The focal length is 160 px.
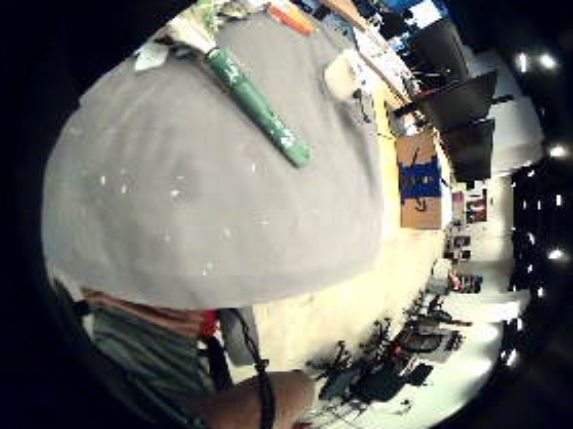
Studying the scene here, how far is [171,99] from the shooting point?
141mm

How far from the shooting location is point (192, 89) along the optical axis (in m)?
0.152

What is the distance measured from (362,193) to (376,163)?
0.124 meters

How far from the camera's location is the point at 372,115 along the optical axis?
39.0 centimetres

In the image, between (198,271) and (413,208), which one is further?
(413,208)

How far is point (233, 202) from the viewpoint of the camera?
200 millimetres

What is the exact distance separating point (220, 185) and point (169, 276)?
0.130 meters

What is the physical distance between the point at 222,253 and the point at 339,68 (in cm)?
41.7

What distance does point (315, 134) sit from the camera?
0.882 feet

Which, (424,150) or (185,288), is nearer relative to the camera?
(185,288)

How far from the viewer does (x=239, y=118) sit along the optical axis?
0.633 feet

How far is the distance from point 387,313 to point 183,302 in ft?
7.314

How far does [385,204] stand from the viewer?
1.571ft

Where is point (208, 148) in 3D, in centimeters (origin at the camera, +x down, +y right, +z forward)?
(-8.0, -10.0, 17.7)

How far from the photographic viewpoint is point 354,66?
0.722ft

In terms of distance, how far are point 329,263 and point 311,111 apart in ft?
0.978

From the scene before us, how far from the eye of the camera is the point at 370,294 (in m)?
1.575

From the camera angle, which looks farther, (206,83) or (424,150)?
(424,150)

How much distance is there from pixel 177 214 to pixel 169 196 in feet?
0.078

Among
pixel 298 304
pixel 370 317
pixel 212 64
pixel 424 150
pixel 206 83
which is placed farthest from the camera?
pixel 370 317

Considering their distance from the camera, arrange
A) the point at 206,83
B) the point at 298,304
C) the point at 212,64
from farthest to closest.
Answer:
1. the point at 298,304
2. the point at 206,83
3. the point at 212,64

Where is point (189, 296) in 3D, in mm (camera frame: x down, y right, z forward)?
(109, -121, 174)

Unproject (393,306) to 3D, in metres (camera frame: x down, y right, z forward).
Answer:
(1.155, 1.240, 1.533)
